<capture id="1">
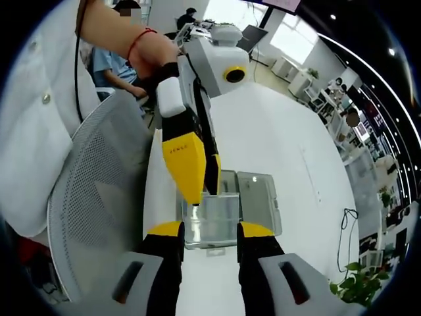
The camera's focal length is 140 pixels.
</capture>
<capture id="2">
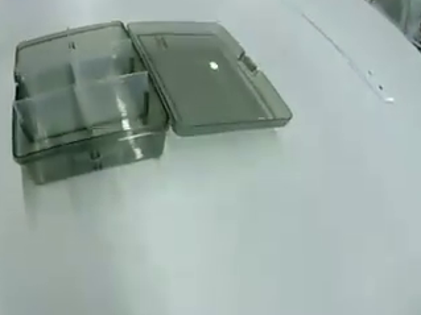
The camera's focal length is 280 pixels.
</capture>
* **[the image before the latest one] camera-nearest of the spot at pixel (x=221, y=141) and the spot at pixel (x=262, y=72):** The spot at pixel (x=221, y=141).
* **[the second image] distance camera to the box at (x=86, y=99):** 20.6 cm.
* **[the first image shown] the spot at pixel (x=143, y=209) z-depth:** 26.5 cm.
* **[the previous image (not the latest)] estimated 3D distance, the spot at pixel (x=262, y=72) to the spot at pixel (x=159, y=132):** 412.5 cm.
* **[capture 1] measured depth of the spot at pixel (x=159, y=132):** 35.2 cm.
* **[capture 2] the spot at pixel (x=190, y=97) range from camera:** 24.2 cm.
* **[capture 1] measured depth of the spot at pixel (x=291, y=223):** 32.6 cm.
